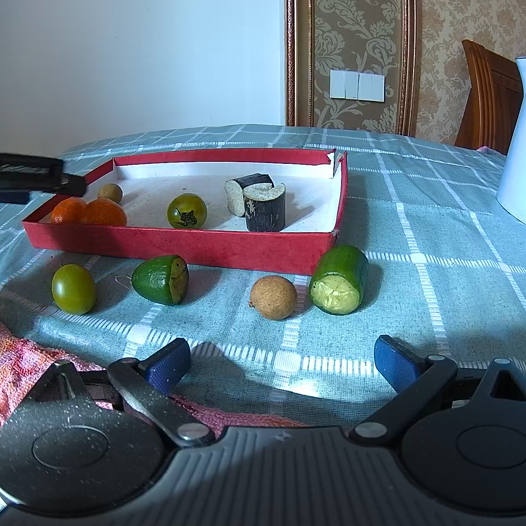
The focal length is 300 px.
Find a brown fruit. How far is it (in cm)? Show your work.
Location: (273, 294)
Edge pixels: (252, 287), (294, 307)
Size in the image = sqrt((294 - 252)**2 + (307 - 287)**2) = 47 px
True size ~ 2.7 cm
Depth = focal length * true size / size in the image = 300 * 2.7 / 47 = 17.2 cm
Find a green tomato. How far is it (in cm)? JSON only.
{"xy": [73, 283], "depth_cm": 16.2}
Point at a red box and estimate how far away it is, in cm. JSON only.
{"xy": [151, 179], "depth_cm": 36.2}
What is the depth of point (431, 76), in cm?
78.3
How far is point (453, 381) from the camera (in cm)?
7.9
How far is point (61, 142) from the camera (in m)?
0.814
